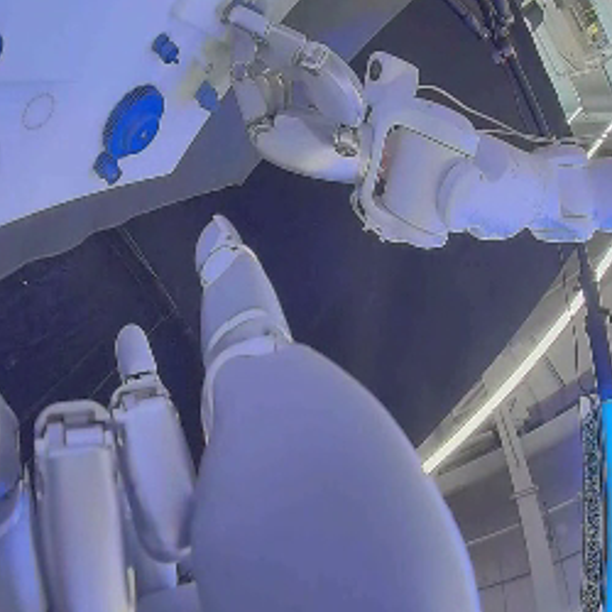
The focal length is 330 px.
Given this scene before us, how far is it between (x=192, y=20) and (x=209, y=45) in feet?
0.186

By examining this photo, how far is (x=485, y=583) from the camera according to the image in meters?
2.191

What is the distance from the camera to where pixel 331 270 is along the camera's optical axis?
3.853 feet

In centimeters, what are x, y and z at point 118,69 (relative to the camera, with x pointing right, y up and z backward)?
(-12.4, 14.4, -19.6)

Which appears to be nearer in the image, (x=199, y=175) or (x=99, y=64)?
(x=99, y=64)

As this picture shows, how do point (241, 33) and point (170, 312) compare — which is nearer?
point (241, 33)

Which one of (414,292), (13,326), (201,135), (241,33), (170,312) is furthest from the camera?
(414,292)

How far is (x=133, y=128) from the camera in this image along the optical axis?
0.800 feet

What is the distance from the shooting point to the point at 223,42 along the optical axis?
11.04 inches

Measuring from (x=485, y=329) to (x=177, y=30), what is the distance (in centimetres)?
138.8

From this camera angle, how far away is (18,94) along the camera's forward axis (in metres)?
0.130

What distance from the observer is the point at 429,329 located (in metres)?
1.266

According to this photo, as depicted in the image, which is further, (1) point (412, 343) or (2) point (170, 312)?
(1) point (412, 343)

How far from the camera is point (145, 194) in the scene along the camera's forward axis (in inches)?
16.04

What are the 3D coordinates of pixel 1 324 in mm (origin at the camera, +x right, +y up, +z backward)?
(-643, -1, -511)

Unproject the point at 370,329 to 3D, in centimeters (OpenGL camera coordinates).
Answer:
(24.1, -6.5, -123.5)

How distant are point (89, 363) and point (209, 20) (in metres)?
0.693

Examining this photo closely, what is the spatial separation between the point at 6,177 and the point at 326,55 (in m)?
0.240

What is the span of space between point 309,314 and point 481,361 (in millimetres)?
756

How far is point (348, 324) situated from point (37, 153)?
1.108 m

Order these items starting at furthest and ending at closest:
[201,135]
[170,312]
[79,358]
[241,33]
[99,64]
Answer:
1. [170,312]
2. [79,358]
3. [201,135]
4. [241,33]
5. [99,64]

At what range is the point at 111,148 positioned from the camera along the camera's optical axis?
240mm

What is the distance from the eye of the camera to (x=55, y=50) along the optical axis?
128 mm
